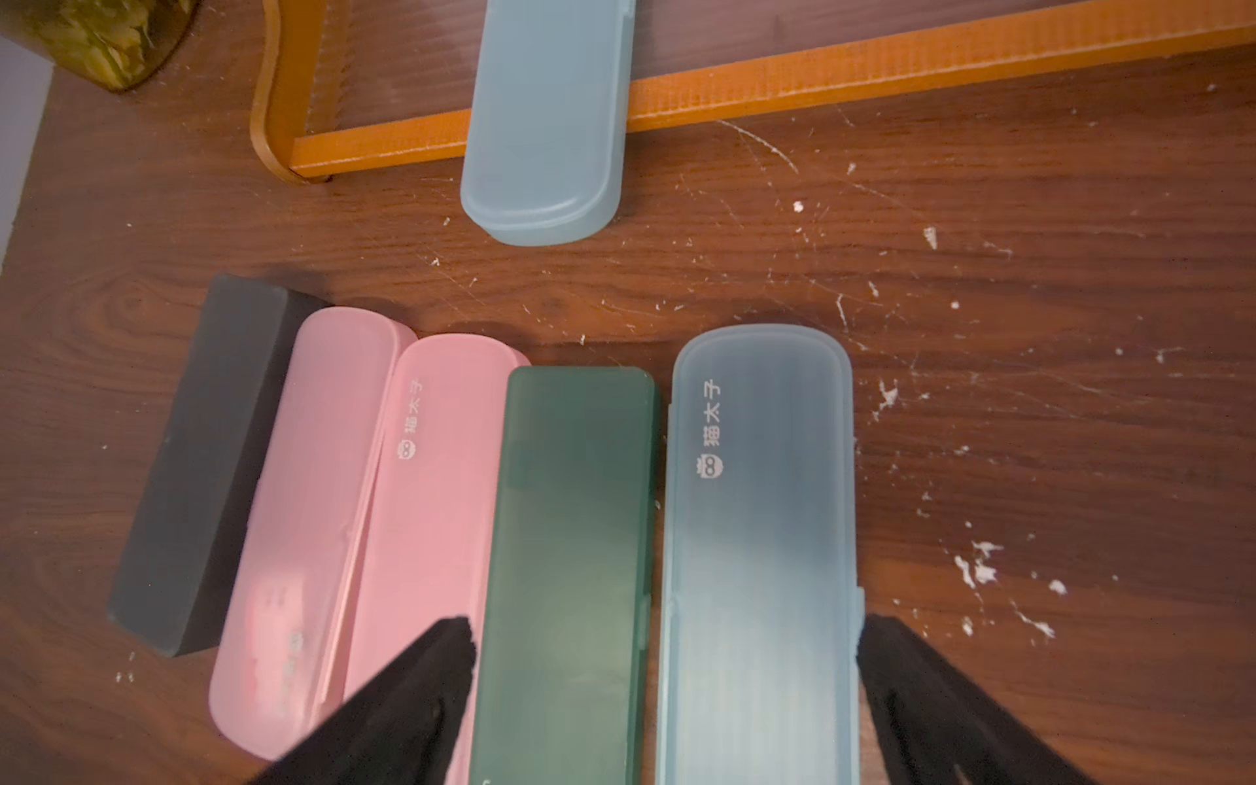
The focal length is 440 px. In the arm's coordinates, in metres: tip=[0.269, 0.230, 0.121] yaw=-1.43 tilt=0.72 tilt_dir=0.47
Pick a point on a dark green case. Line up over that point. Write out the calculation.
Dark green case: at (573, 530)
Where the gripper would land: (706, 577)
Offset right in the image ≈ -0.056 m
Offset up in the image ≈ 0.016 m
Image right, in the arm's axes = (cos(yaw), sin(yaw)) = (cos(-1.43), sin(-1.43)) = (0.140, -0.990)
Image up, in the arm's axes = (-sin(yaw), cos(yaw)) = (0.990, 0.140)
Move = offset right × image right + offset up × image up = -0.056 × (0.140, -0.990) + 0.016 × (0.990, 0.140) = (0.008, 0.058) m
Target = tip + move = (0.269, 0.230) + (0.008, 0.058) = (0.277, 0.288) m
Length of the move = √(0.008² + 0.058²) = 0.059 m
Lined up before moving (within 0.02 m)? 0.059 ≥ 0.02, so no
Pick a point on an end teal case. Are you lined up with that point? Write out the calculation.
End teal case: at (761, 590)
Where the gripper would land: (706, 577)
Offset right in the image ≈ 0.021 m
Offset up in the image ≈ -0.004 m
Image right, in the arm's axes = (cos(yaw), sin(yaw)) = (cos(-1.43), sin(-1.43)) = (0.140, -0.990)
Image up, in the arm's axes = (-sin(yaw), cos(yaw)) = (0.990, 0.140)
Move = offset right × image right + offset up × image up = 0.021 × (0.140, -0.990) + (-0.004) × (0.990, 0.140) = (-0.001, -0.021) m
Target = tip + move = (0.269, 0.230) + (-0.001, -0.021) = (0.268, 0.209) m
Length of the move = √((-0.001)² + (-0.021)²) = 0.021 m
Lined up (within 0.02 m)? 0.021 ≥ 0.02, so no
